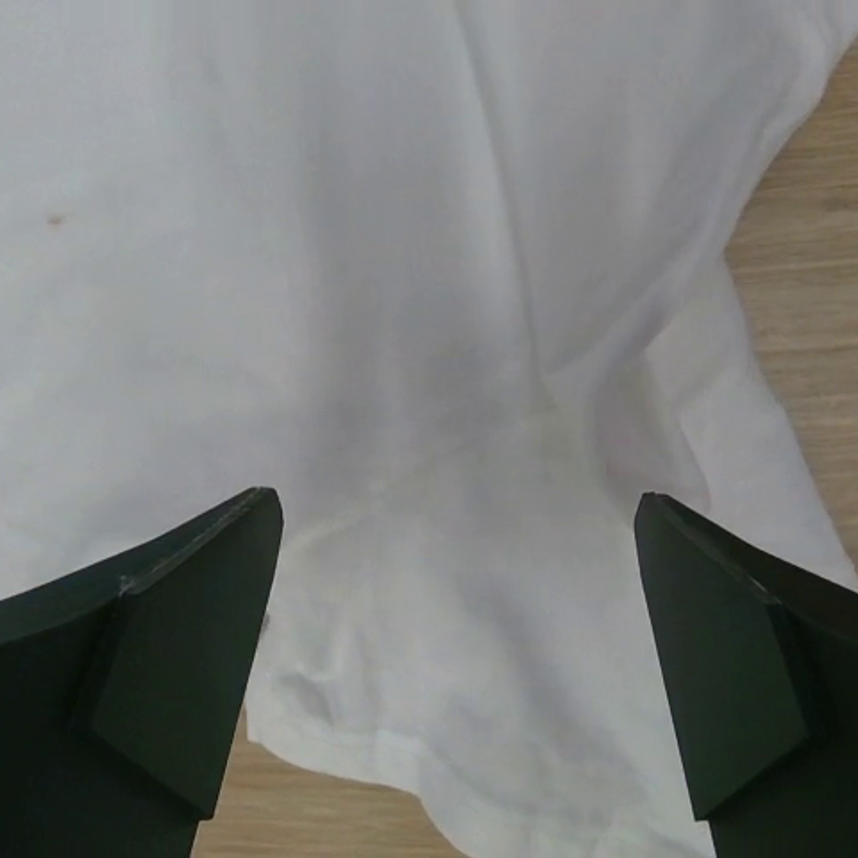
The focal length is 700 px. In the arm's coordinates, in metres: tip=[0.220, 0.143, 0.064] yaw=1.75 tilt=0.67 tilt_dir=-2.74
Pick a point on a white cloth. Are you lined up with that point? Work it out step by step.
White cloth: at (374, 258)
Going straight down, the gripper lands at: (487, 451)
Error right in the picture ≈ -0.032 m
Error up in the picture ≈ 0.054 m
Picture right, in the arm's axes = (cos(yaw), sin(yaw)) = (cos(1.75), sin(1.75)) = (-0.178, 0.984)
Picture up, in the arm's axes = (-sin(yaw), cos(yaw)) = (-0.984, -0.178)
Move = error right × picture right + error up × picture up = -0.032 × (-0.178, 0.984) + 0.054 × (-0.984, -0.178) = (-0.047, -0.041) m
New position = tip + move = (0.220, 0.143) + (-0.047, -0.041) = (0.173, 0.102) m
Distance to move = √((-0.047)² + (-0.041)²) = 0.062 m
Lined up (within 0.02 m)? 0.062 ≥ 0.02, so no
